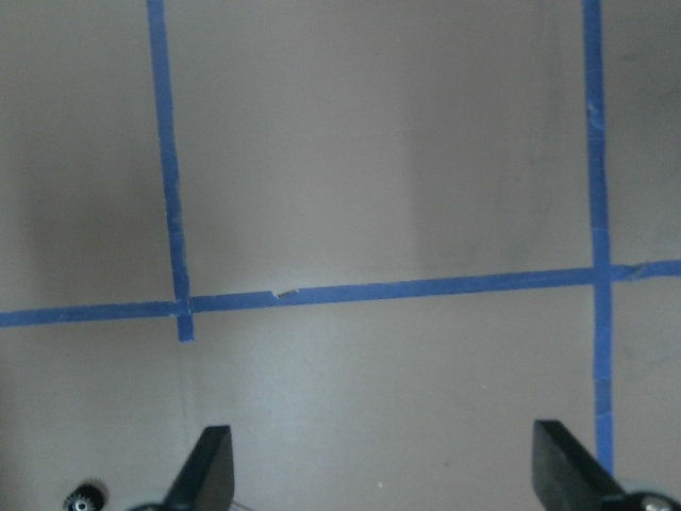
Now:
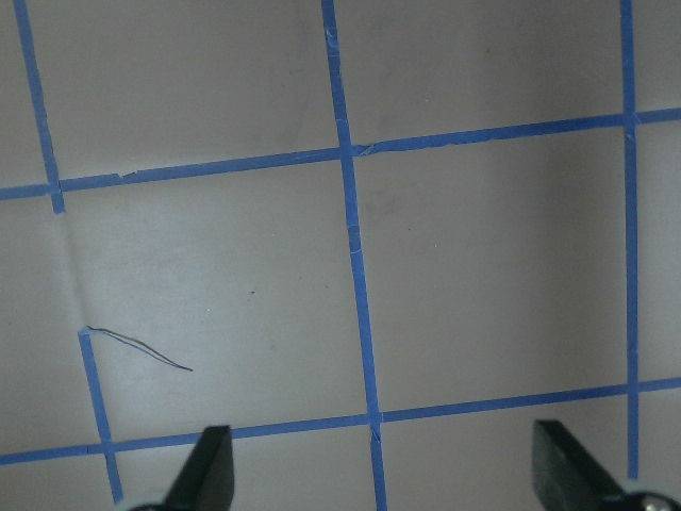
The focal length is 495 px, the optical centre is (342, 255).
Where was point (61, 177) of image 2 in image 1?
[193, 293]
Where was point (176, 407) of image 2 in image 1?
out of view
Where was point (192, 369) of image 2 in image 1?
out of view
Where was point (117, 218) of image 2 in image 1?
[265, 352]
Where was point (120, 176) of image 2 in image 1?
[275, 295]
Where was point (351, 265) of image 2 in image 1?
[595, 435]
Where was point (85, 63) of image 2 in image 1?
[240, 139]
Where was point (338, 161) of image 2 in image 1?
[590, 286]
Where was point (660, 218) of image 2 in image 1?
out of view
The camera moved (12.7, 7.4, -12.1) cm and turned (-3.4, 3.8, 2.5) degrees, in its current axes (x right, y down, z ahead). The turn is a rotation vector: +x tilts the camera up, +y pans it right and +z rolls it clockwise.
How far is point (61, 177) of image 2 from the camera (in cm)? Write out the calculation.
Match in image 1: (193, 293)
Lens distortion: small
Corrected for the turn = (193, 293) rotated by (3.4, -3.8, -2.5) degrees = (158, 271)
Disparity in x = 158 - 61 = 97 px
Pixels from centre = 158 - 342 = -184 px
Depth = (focal length * move right - pixels from centre * move ahead) / disparity = (495 * 12.7 - (-184) * (-12.1)) / 97 = (6286.5 - 2226.4) / 97 = 4060.1 / 97 = 41.9 cm
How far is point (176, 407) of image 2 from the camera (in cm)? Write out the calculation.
Match in image 1: out of view, so can't triangulate
Estimated depth: about 45.1 cm
